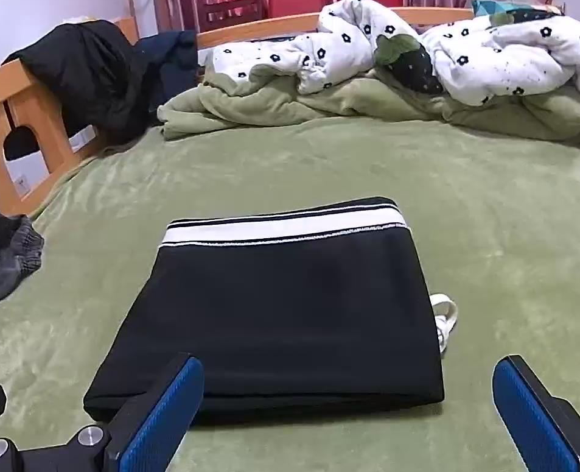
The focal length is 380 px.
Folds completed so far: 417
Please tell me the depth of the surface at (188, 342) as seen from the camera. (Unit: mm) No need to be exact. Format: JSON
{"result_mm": 352}
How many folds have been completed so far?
417 folds
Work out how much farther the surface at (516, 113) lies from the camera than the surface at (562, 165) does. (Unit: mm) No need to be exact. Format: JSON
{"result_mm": 115}
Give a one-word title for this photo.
Laundry
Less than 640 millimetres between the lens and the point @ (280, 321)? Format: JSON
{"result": true}
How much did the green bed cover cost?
The photo can't show what the green bed cover cost.
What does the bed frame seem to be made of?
Light brown wood
